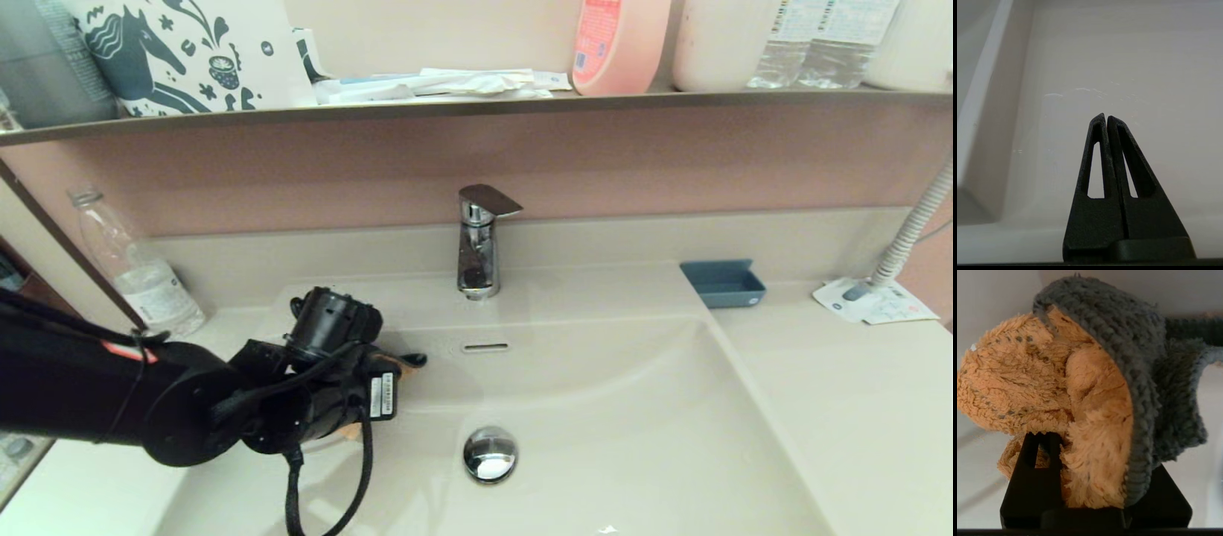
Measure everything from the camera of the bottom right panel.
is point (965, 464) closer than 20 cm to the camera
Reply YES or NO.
YES.
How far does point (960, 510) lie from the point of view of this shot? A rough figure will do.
15 cm.
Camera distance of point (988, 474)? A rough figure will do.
15 cm.
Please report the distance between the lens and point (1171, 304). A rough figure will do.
14 cm.
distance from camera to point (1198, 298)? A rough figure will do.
14 cm.
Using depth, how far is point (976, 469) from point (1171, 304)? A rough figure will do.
15 cm.
